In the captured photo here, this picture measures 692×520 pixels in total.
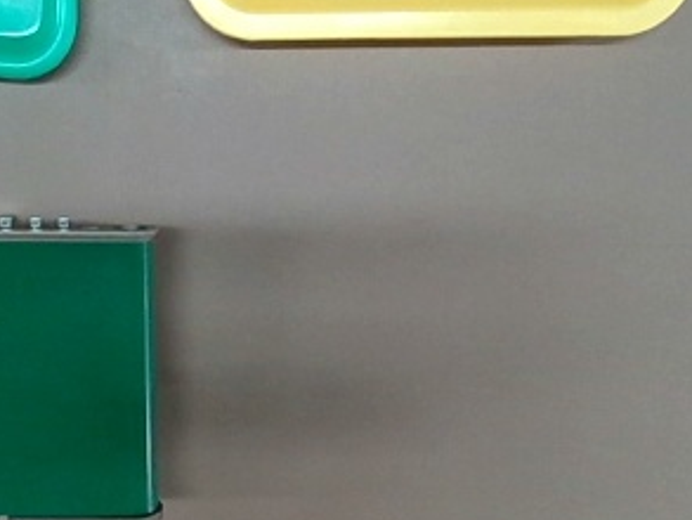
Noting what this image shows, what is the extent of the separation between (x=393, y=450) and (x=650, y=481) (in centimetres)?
16.5

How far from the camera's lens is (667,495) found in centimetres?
58.6

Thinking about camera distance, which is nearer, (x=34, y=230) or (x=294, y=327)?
(x=34, y=230)

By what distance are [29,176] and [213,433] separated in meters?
0.18

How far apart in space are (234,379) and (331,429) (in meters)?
0.07

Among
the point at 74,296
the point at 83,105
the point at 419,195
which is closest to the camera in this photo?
the point at 74,296

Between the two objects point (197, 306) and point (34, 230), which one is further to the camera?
point (197, 306)

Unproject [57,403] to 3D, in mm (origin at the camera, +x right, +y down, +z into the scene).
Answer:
(-150, 74, 460)

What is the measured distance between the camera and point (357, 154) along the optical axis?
0.52 m

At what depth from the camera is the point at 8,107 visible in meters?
0.49

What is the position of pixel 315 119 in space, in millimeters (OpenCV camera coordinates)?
(-18, -77, 512)

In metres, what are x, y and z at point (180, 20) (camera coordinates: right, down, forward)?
(-0.089, -0.128, 0.493)

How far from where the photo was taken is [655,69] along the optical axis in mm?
530

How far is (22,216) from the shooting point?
0.50 metres

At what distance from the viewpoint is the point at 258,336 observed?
533mm

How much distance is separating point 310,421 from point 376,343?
6.2cm

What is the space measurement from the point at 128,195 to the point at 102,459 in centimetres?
14.7

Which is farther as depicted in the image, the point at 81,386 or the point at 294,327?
the point at 294,327

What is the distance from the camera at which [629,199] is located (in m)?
0.54

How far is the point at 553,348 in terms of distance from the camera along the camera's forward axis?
55.6 centimetres

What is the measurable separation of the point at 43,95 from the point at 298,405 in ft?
0.75

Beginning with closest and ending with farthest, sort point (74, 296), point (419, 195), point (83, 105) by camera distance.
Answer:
point (74, 296)
point (83, 105)
point (419, 195)

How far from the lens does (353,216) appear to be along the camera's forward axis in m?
0.53
